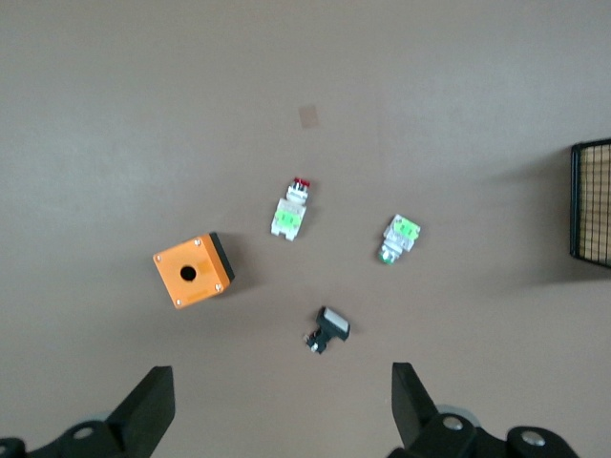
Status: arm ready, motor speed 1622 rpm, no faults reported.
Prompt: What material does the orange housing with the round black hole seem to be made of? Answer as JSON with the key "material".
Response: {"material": "plastic"}

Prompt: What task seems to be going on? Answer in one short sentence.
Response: A robot seems to be about to pick up small parts scattered on a flat surface.

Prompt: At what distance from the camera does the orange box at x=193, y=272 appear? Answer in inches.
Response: 19.2 in

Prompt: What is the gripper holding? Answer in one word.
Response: Nothing

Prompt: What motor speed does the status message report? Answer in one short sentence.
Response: The reported motor speed is 1622 rpm.

